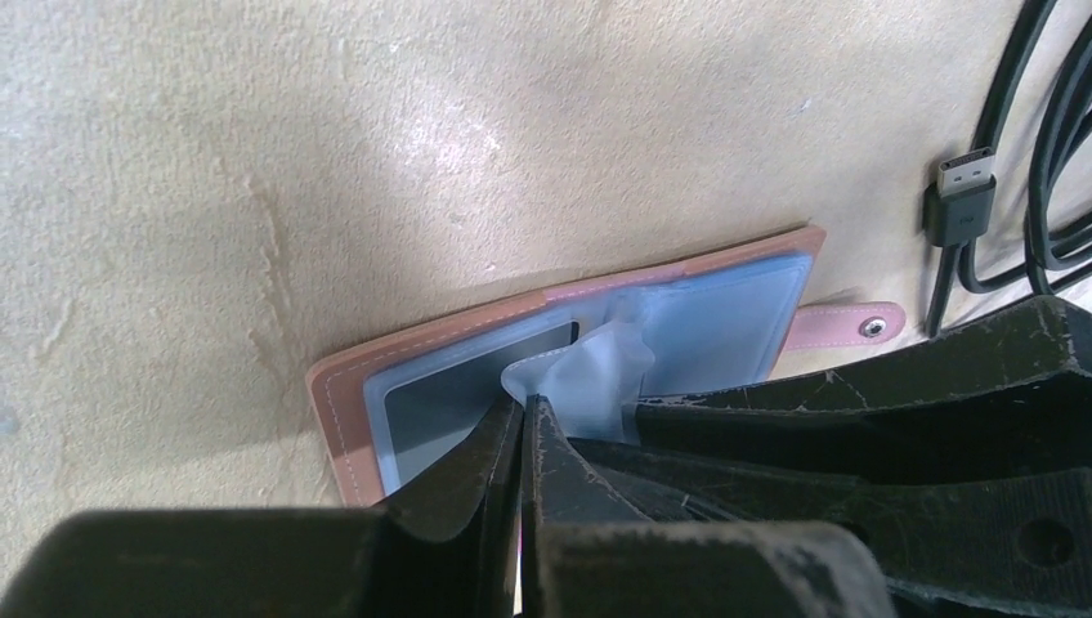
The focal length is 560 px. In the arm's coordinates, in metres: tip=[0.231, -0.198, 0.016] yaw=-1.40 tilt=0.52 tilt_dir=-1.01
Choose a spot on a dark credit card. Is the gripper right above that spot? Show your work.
Dark credit card: pixel (444, 406)
Going straight down, the gripper lands at: (509, 381)
Offset right in the picture ≈ -0.021 m
Offset up in the picture ≈ 0.006 m, ignoring height (the point only appears below the landing spot because of the viewpoint)
Picture right, in the arm's axes = (cos(yaw), sin(yaw)) = (cos(-1.40), sin(-1.40)) = (0.170, -0.985)
Picture up, in the arm's axes = (-sin(yaw), cos(yaw)) = (0.985, 0.170)
Move = offset right · picture right + offset up · picture up = -0.021 · (0.170, -0.985) + 0.006 · (0.985, 0.170) = (0.002, 0.022) m
Target = tip + move = (0.231, -0.198) + (0.002, 0.022) = (0.233, -0.176) m
Distance to move = √(0.002² + 0.022²) = 0.022 m
Lined up (within 0.02 m)? 0.022 ≥ 0.02, so no
